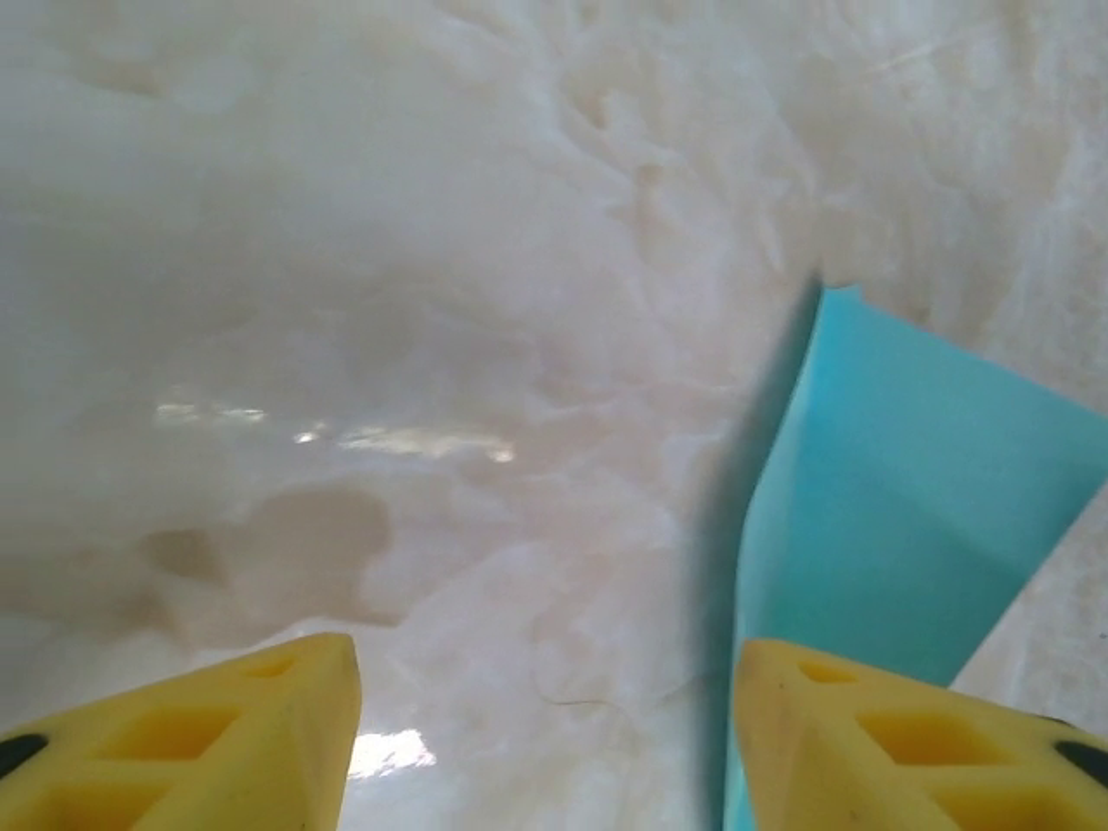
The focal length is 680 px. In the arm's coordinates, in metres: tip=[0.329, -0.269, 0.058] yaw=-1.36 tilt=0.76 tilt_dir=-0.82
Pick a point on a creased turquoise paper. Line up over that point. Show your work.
Creased turquoise paper: at (887, 546)
Going straight down, the gripper lands at: (403, 587)
Offset right in the picture ~ 0.126 m
Offset up in the picture ~ -0.007 m (as if seen from straight overhead; perspective puts the point's pixel above the landing spot)
Picture right, in the arm's axes = (cos(yaw), sin(yaw)) = (cos(-1.36), sin(-1.36)) = (0.209, -0.978)
Picture up, in the arm's axes = (-sin(yaw), cos(yaw)) = (0.978, 0.209)
Move = offset right * picture right + offset up * picture up = 0.126 * (0.209, -0.978) + (-0.007) * (0.978, 0.209) = (0.019, -0.125) m
Goal = tip + move = (0.329, -0.269) + (0.019, -0.125) = (0.348, -0.394) m
Distance to move = sqrt(0.019**2 + (-0.125)**2) = 0.126 m
Lined up before moving (within 0.02 m)? 0.126 >= 0.02, so no
